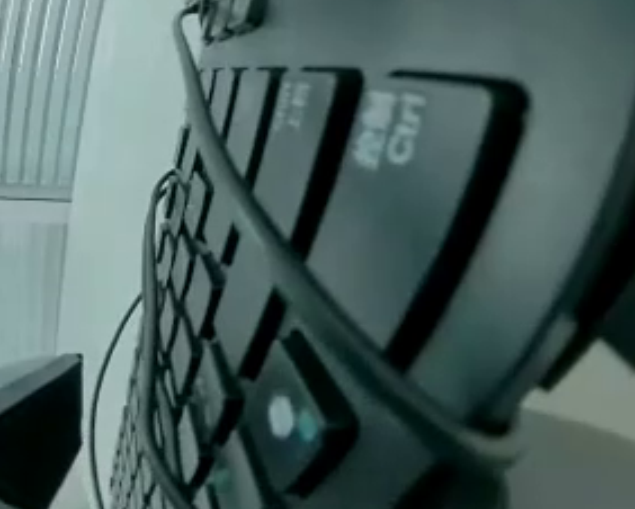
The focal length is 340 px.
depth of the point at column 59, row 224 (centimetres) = 34
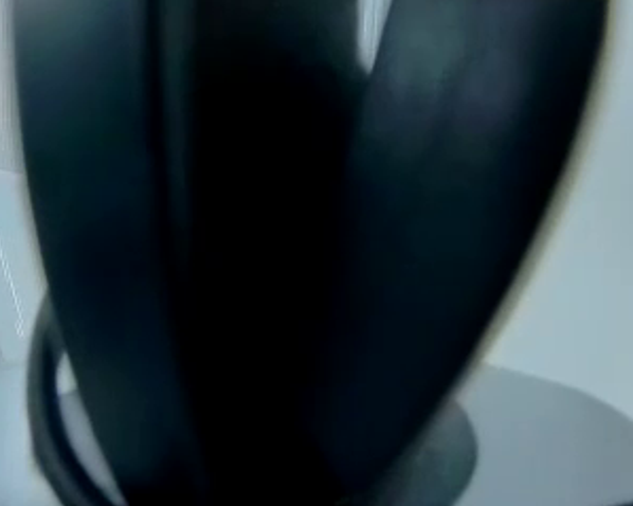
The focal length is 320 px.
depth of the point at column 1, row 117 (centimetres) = 61
